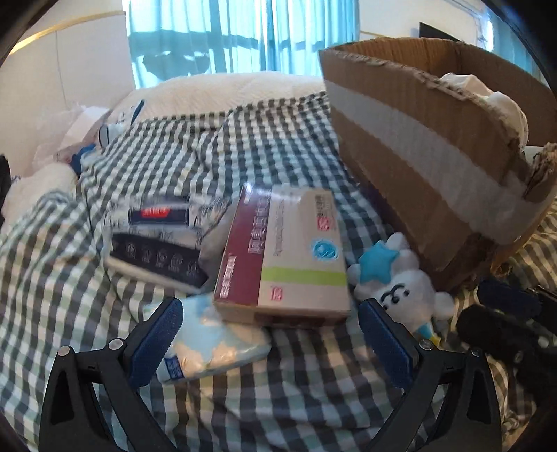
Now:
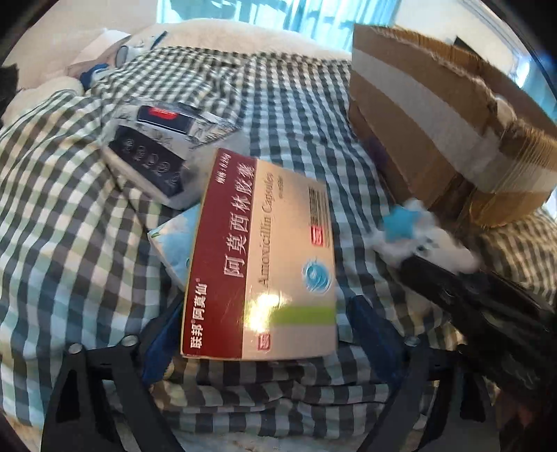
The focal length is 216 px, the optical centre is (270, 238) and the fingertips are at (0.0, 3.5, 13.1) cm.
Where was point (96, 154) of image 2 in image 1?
[92, 268]
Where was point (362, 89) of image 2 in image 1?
[348, 131]
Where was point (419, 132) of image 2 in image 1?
[423, 186]
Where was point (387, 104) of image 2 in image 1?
[379, 148]
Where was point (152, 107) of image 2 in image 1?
[141, 210]
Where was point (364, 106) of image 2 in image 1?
[354, 150]
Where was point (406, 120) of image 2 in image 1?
[405, 169]
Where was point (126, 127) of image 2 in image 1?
[122, 234]
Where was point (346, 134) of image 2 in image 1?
[343, 181]
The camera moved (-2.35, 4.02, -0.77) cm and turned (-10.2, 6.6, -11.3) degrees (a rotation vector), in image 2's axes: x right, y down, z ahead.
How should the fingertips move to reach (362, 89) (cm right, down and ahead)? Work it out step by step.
In image 1: (348, 131)
Lens distortion: too large to triangulate
Depth ≈ 17.6 cm
Right of the camera ≈ 10.1 cm
Down from the camera ≈ -16.3 cm
From the fingertips = (right, down, depth) - fingertips = (10.1, -16.3, 17.6) - (0.0, 3.5, 13.1) = (10.1, -19.8, 4.5) cm
Between the fingers? no
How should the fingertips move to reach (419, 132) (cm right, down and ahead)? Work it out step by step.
In image 1: (423, 186)
Lens distortion: too large to triangulate
Depth ≈ 11.1 cm
Right of the camera ≈ 10.5 cm
Down from the camera ≈ -7.5 cm
From the fingertips = (right, down, depth) - fingertips = (10.5, -7.5, 11.1) - (0.0, 3.5, 13.1) = (10.5, -11.0, -2.0) cm
Between the fingers? no
